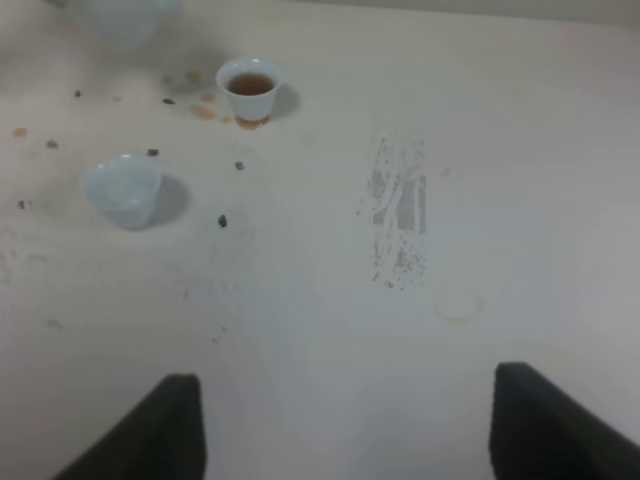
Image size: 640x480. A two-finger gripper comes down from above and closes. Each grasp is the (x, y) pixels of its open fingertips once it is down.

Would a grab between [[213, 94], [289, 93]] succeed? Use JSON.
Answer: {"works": true}

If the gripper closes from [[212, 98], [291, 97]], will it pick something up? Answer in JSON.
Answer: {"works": true}

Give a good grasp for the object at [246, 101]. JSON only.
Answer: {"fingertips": [[211, 101], [291, 98]]}

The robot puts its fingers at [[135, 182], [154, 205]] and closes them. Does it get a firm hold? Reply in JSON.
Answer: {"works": false, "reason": "too_narrow"}

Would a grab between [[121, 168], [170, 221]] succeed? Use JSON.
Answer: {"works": true}

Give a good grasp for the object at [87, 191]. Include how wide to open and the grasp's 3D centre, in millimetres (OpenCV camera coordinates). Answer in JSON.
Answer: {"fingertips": [[78, 216], [175, 188]], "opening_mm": 86, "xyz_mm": [-176, -19, 462]}

